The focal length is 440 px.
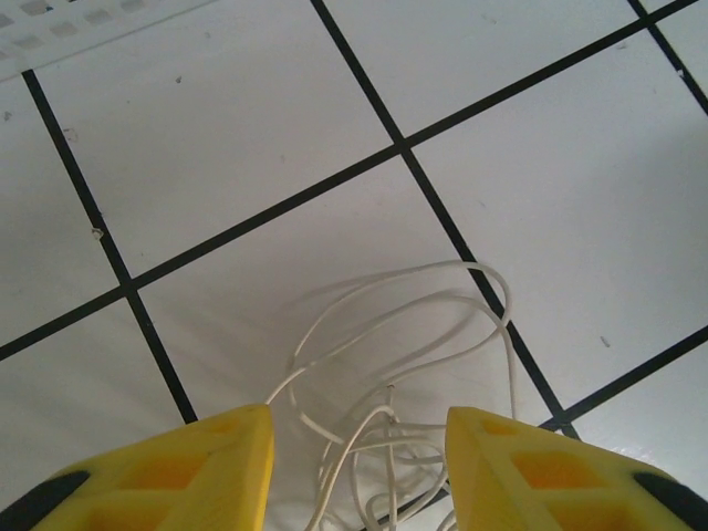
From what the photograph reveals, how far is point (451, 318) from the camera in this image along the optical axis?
138 millimetres

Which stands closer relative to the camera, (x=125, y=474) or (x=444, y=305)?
(x=125, y=474)

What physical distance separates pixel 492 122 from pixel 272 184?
3.02 inches

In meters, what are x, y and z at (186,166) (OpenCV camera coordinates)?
(-0.055, -0.033, 0.144)

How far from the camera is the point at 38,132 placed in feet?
0.475

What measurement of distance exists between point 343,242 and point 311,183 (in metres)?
0.023

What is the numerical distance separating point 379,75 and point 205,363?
0.364 feet

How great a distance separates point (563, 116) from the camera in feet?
0.485

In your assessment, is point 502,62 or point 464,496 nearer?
point 464,496

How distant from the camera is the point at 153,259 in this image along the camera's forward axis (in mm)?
139

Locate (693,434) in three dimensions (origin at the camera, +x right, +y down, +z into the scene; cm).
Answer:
(10.5, 5.1, 13.3)

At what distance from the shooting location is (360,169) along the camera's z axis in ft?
0.473

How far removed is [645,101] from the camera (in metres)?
0.149

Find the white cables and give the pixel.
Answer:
(404, 365)

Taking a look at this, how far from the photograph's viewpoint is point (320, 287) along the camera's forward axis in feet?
0.455

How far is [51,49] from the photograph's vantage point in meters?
0.138

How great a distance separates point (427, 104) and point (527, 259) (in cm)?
6.1
